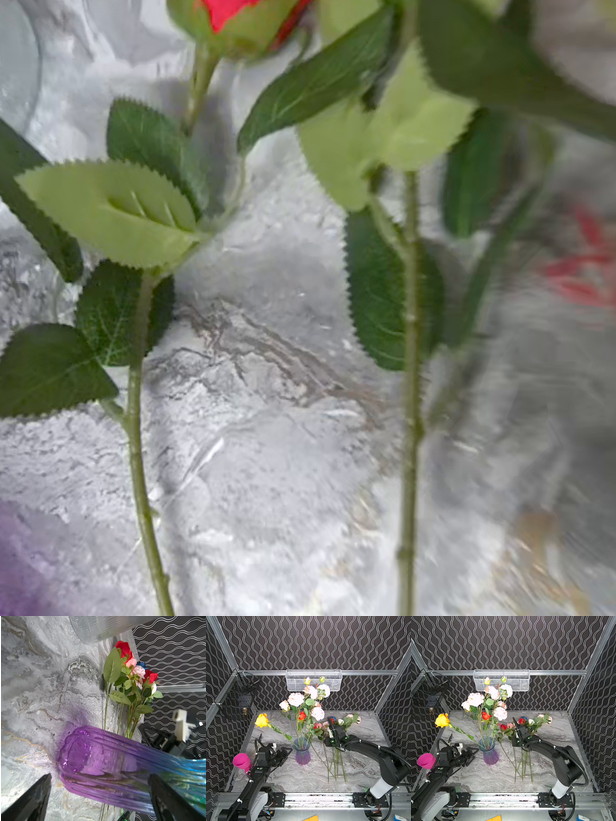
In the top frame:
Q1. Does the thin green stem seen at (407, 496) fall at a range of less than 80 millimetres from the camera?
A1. no

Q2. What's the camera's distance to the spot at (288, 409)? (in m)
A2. Estimated at 0.190 metres.

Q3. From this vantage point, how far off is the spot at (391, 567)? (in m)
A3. Estimated at 0.167 metres.

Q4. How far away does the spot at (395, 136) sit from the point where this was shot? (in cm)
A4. 16.2 centimetres or so.

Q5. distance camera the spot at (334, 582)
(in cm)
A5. That's 17.3 centimetres.

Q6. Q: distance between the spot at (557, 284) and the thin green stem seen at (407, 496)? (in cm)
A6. About 7.0 centimetres apart.

